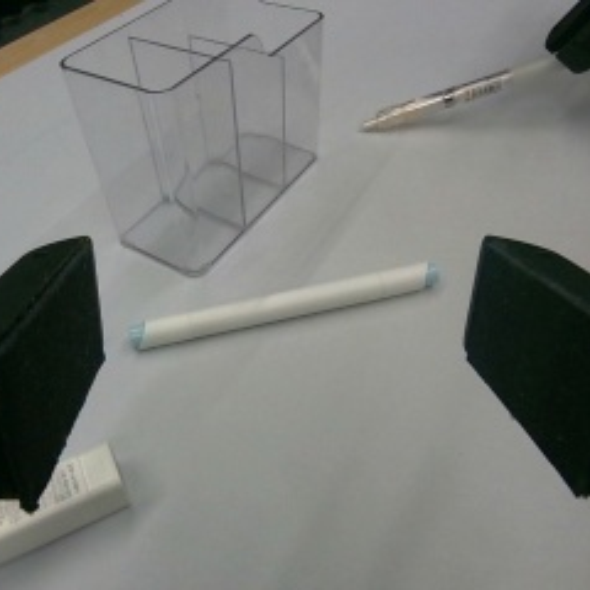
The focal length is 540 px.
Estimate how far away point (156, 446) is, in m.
0.215
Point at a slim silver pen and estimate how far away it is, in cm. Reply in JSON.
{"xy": [419, 106], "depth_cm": 34.7}
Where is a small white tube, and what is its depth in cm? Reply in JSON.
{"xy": [362, 288], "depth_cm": 24.9}
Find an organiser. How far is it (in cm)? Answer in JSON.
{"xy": [195, 82], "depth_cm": 21.0}
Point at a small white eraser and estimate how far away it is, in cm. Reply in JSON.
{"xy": [84, 497], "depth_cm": 18.4}
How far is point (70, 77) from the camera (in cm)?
22.1
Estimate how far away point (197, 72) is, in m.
0.209
